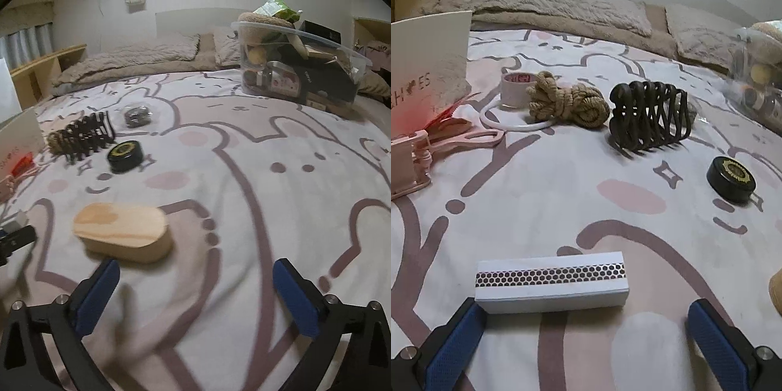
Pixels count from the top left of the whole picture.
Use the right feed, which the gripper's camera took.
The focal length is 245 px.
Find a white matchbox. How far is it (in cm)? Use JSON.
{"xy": [549, 281], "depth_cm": 9.7}
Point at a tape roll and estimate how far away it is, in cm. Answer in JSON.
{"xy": [515, 88], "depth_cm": 21.0}
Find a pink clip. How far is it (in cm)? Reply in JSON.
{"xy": [402, 162], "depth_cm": 12.5}
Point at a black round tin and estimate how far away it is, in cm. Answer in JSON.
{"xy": [732, 173], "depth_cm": 18.7}
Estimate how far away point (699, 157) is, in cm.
22.3
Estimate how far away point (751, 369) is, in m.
0.056
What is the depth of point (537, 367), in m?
0.087
